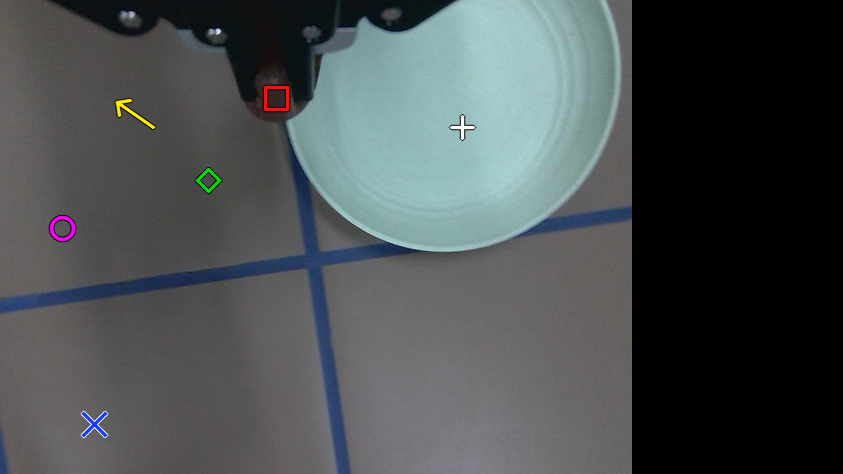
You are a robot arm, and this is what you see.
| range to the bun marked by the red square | 14.9 cm. |
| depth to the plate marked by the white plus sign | 30.0 cm. |
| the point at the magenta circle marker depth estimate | 31.8 cm. |
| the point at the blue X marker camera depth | 32.6 cm. |
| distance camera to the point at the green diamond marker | 31.1 cm. |
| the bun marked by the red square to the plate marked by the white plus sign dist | 18.9 cm. |
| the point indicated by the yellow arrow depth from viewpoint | 31.1 cm. |
